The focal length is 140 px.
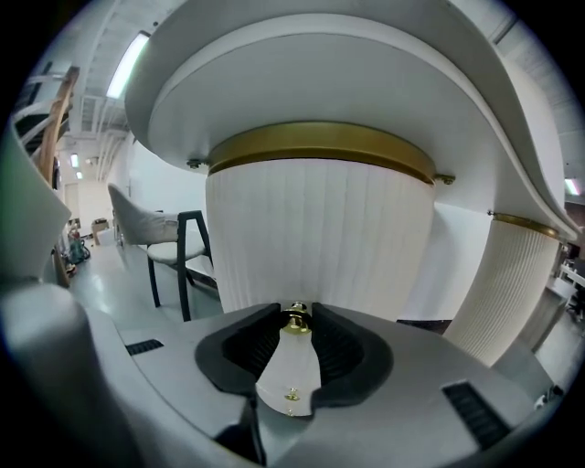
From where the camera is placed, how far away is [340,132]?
7.6cm

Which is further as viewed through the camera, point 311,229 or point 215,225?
point 215,225

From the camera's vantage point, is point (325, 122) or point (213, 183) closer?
point (325, 122)

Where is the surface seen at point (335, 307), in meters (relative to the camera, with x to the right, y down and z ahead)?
(0.030, 0.057, 0.099)

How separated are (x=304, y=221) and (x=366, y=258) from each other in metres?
0.055

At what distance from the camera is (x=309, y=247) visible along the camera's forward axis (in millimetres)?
99

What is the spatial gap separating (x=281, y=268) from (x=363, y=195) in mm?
80

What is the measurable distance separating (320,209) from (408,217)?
0.073 metres

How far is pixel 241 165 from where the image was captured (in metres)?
0.097

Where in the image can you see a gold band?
(320,147)

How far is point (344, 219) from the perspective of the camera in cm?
9.3

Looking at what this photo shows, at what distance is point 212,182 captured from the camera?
0.112m

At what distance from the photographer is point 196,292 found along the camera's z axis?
95.1cm

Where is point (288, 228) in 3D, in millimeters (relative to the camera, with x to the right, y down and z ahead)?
(-6, -5, 98)

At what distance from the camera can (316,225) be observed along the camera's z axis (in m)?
0.095

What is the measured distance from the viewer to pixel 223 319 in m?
0.070

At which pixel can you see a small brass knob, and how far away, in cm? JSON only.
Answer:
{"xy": [294, 319], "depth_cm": 9.9}

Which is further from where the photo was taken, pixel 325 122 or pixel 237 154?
pixel 237 154

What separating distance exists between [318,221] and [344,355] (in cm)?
8.7
